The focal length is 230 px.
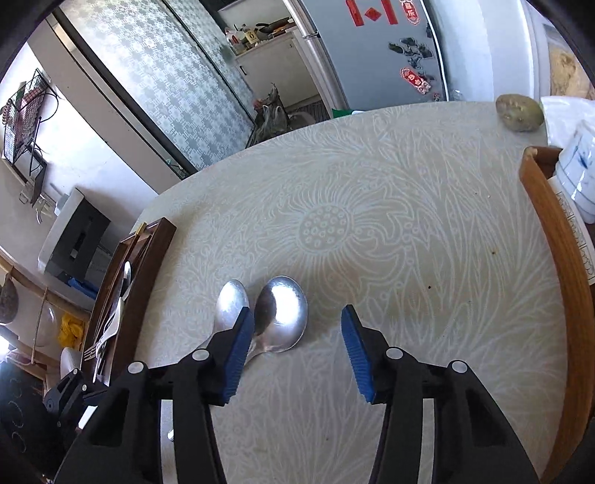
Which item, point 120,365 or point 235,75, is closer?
point 120,365

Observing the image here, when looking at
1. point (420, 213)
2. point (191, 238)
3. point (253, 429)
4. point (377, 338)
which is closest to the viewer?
point (377, 338)

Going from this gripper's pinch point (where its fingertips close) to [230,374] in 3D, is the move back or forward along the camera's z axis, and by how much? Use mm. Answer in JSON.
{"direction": "back", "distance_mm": 56}

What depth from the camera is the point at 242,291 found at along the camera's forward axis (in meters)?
0.15

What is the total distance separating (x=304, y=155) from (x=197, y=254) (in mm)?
168

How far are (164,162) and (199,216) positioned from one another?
2.088 feet

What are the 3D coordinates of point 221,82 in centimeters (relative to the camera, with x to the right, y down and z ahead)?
(-52.8, -117.7, 121.0)

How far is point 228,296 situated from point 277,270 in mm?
45

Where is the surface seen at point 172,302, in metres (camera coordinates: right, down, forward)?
(-0.135, 0.056, 0.219)

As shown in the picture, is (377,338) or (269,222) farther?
(269,222)

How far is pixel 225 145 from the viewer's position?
1.19 m

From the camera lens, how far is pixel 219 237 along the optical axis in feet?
0.79

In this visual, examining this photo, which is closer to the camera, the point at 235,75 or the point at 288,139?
the point at 288,139

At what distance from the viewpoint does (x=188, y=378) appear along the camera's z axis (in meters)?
0.06

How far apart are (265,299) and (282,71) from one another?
2.03m

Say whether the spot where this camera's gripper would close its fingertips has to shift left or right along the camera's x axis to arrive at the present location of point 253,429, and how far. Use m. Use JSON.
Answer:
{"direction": "left", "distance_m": 0.030}

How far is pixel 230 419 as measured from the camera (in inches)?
4.95

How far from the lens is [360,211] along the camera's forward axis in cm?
17.5

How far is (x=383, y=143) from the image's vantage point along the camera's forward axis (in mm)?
208

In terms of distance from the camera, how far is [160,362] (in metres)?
0.18

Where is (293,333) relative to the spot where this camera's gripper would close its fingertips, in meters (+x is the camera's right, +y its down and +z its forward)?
(-0.003, 0.013, 0.002)

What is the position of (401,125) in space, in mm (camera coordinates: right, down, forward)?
(121, -144, 213)

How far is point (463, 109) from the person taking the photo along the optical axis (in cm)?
18.6

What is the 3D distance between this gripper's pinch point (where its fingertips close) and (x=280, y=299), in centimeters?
1.6

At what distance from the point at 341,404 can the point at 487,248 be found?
13.5 cm

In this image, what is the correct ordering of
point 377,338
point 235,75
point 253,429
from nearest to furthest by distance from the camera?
point 377,338 < point 253,429 < point 235,75
